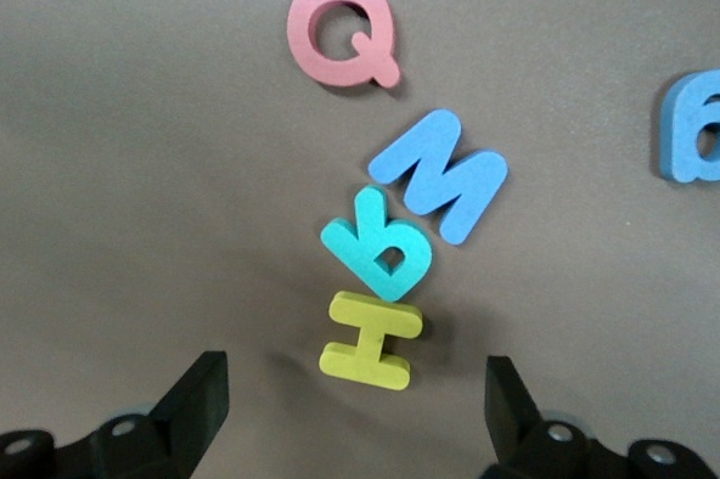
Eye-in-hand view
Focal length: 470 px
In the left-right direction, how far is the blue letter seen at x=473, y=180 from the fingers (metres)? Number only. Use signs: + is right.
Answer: 0.037
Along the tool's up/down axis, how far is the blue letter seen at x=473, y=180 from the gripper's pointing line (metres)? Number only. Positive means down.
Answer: -0.071
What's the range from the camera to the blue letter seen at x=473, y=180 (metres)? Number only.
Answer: 0.146
